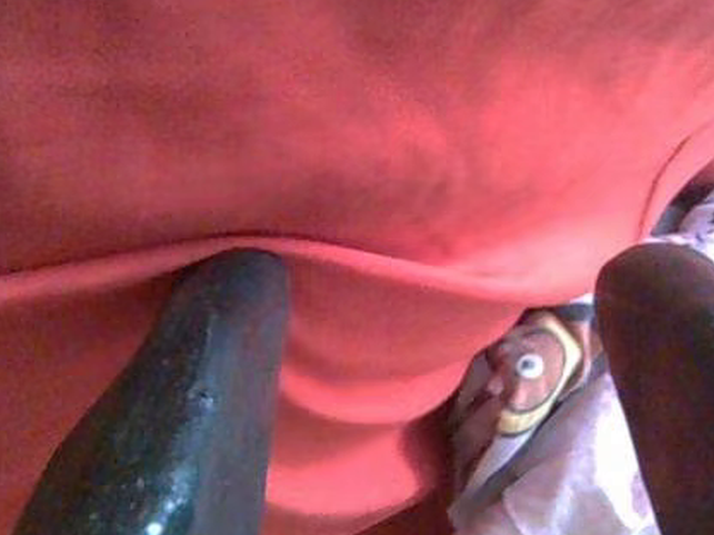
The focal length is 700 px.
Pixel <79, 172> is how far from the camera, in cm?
Approx. 7.9 centimeters

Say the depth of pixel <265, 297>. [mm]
Approx. 91 millimeters

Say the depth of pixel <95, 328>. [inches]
Approx. 3.9 inches

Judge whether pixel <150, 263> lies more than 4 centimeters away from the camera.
Yes

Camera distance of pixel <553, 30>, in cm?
Approx. 9.7 centimeters

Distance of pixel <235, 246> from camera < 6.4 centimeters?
No

